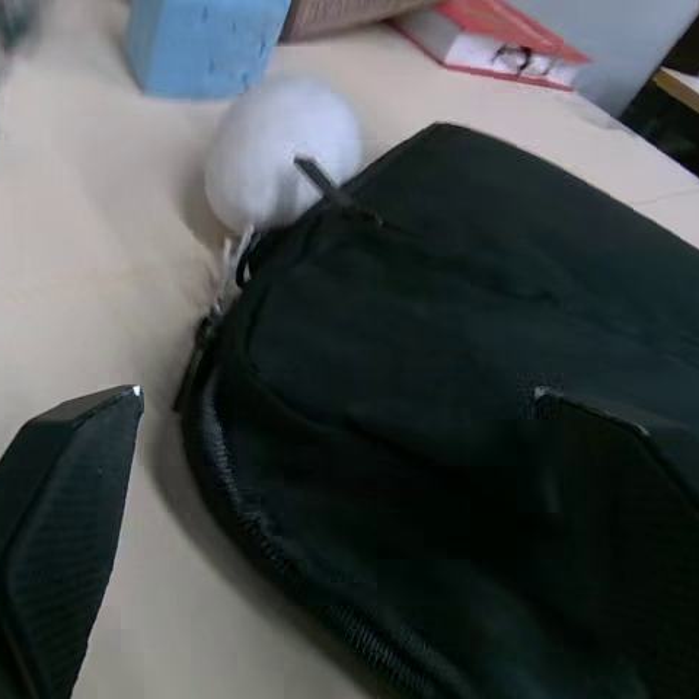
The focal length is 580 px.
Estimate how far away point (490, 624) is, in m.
0.115
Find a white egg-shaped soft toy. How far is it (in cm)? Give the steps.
Position in the image: (291, 117)
Edges: (209, 204), (344, 99)
Size in pixels = √((344 − 209)² + (204 − 99)²) = 171 px
True size ≈ 6.7 cm
Depth = focal length × true size / size in pixels = 580 × 6.7 / 171 = 22.7 cm
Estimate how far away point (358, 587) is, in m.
0.122
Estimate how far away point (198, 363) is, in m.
0.160
